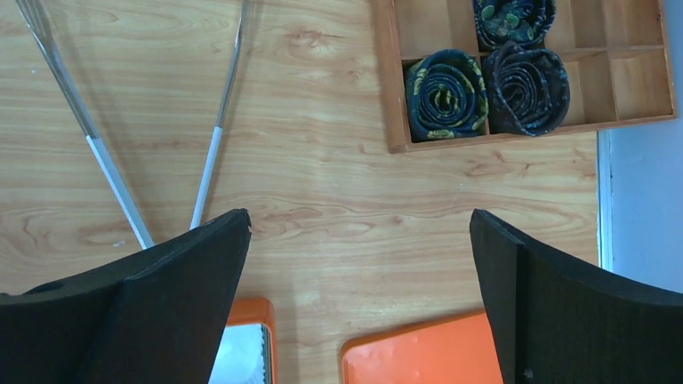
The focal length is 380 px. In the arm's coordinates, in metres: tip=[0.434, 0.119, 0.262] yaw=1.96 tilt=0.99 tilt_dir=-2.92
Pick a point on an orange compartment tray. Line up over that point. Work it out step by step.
Orange compartment tray: pixel (438, 352)
Going straight down, the gripper lands at: (307, 211)
Offset right in the picture ≈ 0.141 m
Offset up in the picture ≈ -0.150 m
Picture right, in the arm's axes = (cos(yaw), sin(yaw)) = (cos(1.96), sin(1.96)) = (-0.379, 0.925)
Picture up, in the arm's axes = (-sin(yaw), cos(yaw)) = (-0.925, -0.379)
Move = offset right × picture right + offset up × picture up = 0.141 × (-0.379, 0.925) + (-0.150) × (-0.925, -0.379) = (0.085, 0.187) m
New position = tip + move = (0.434, 0.119) + (0.085, 0.187) = (0.519, 0.306) m
Distance to move = √(0.085² + 0.187²) = 0.205 m
Already lined up (within 0.02 m)? 0.205 ≥ 0.02, so no
